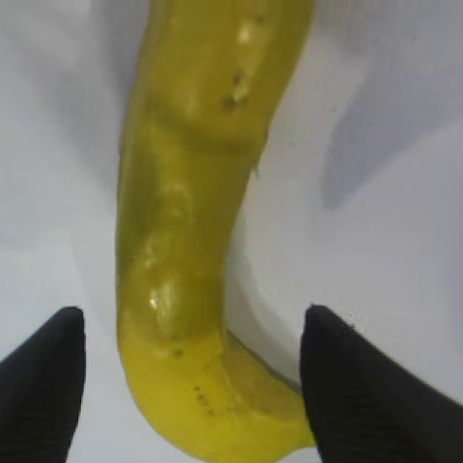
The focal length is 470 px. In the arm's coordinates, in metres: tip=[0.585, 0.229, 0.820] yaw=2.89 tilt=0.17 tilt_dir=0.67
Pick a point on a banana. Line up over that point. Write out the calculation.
Banana: at (218, 58)
Going straight down, the gripper lands at: (192, 338)
Gap right in the picture ~ 0.004 m
Gap up in the picture ~ 0.069 m
Picture right, in the arm's axes = (cos(yaw), sin(yaw)) = (cos(2.89), sin(2.89)) = (-0.969, 0.249)
Picture up, in the arm's axes = (-sin(yaw), cos(yaw)) = (-0.249, -0.969)
Move = gap right * picture right + gap up * picture up = 0.004 * (-0.969, 0.249) + 0.069 * (-0.249, -0.969) = (-0.021, -0.066) m
Target = tip + move = (0.585, 0.229) + (-0.021, -0.066) = (0.564, 0.163) m
Distance to move = sqrt((-0.021)**2 + (-0.066)**2) = 0.069 m
Lined up already (within 0.02 m)? 0.069 >= 0.02, so no
